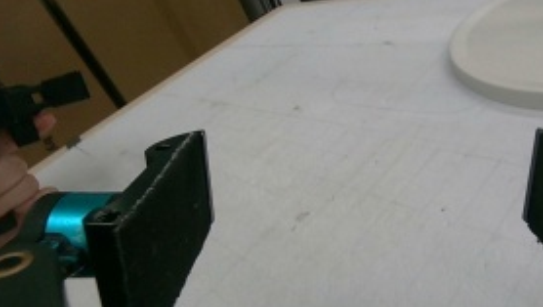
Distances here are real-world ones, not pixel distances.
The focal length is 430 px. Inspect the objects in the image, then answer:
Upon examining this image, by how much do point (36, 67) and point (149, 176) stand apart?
193.5cm

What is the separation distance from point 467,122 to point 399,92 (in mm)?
76

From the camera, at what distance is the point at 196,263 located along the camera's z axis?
266mm

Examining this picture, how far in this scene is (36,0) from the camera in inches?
67.34

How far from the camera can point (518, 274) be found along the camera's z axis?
163 millimetres

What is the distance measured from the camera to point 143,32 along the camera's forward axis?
193.0 cm

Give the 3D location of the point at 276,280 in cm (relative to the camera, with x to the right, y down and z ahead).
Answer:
(0.3, 6.6, 22.4)

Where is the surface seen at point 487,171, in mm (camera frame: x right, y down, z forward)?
(115, 10, 214)

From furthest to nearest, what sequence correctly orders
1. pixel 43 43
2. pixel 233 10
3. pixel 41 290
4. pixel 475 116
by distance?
pixel 233 10 → pixel 43 43 → pixel 475 116 → pixel 41 290

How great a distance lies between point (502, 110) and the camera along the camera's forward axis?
248 millimetres

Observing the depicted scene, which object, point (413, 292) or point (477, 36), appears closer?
point (413, 292)

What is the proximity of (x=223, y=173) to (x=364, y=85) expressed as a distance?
0.456 ft

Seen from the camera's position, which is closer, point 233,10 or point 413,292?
point 413,292

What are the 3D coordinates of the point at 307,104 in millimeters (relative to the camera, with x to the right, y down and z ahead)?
(33, -43, 375)

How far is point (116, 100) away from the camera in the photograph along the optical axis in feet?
6.44

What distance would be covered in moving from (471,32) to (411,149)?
13.8cm

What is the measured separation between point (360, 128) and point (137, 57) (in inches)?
71.20

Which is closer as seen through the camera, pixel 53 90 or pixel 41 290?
pixel 41 290

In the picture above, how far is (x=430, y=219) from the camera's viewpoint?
20.7cm

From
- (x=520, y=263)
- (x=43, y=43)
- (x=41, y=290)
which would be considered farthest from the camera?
(x=43, y=43)

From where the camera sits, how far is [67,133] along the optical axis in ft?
6.19

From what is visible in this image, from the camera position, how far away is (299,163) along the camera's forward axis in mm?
305

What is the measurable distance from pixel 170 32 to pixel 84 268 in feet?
6.70
